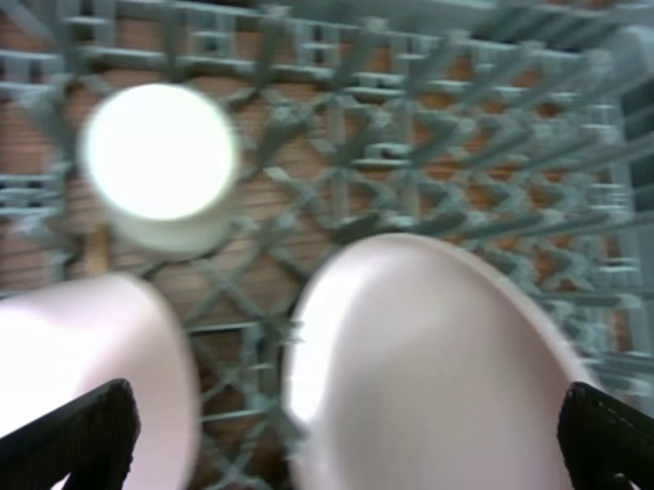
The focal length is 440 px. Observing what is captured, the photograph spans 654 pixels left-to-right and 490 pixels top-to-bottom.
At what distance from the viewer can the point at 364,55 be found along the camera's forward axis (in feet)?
0.841

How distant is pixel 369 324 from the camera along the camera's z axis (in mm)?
218

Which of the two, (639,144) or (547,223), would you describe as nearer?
(547,223)

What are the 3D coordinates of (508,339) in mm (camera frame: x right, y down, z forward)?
(65, 34, 154)

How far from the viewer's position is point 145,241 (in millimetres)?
208

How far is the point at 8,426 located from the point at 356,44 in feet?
0.788

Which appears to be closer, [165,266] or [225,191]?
[225,191]

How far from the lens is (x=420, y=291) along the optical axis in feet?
0.637

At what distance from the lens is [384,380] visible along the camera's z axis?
0.213 meters

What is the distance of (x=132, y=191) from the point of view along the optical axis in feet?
0.569

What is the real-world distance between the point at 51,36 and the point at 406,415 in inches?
10.24

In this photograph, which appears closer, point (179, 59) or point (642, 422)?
point (642, 422)

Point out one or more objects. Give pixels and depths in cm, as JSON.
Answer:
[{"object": "plate", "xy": [440, 368], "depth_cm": 19.1}]

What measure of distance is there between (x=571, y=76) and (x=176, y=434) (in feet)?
1.043

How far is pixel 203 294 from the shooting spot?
0.275 m

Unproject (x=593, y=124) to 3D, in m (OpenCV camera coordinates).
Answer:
(0.225, -0.102, 0.361)

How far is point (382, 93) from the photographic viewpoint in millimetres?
309

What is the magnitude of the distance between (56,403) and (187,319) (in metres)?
0.110
